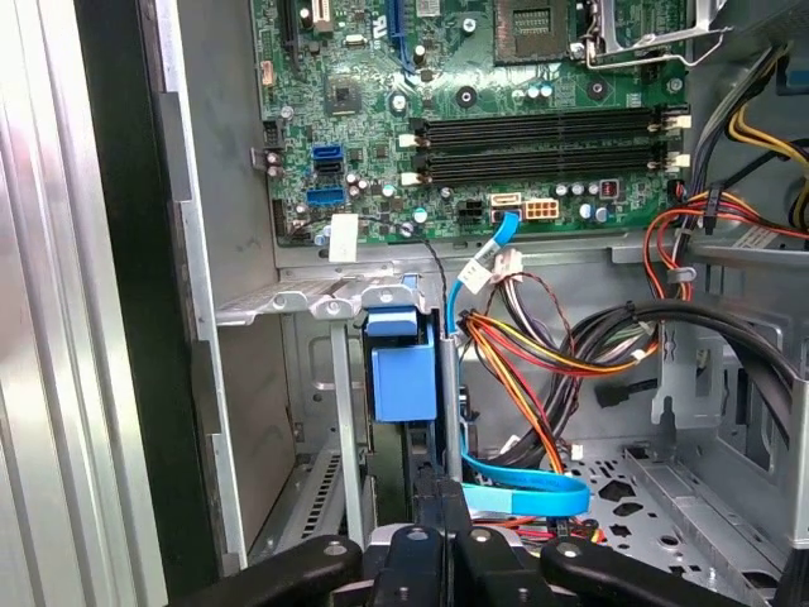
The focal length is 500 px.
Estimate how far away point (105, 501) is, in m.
0.360
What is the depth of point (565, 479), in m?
0.212
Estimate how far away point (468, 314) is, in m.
0.293
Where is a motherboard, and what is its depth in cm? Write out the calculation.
Pixel: (427, 116)
Opposite edges: (263, 122), (688, 122)
Size in pixels = 688 - 263 = 425 px
Real size: about 23.8 cm
Distance from the camera = focal length * real size / size in pixels = 500 * 23.8 / 425 = 28.0 cm
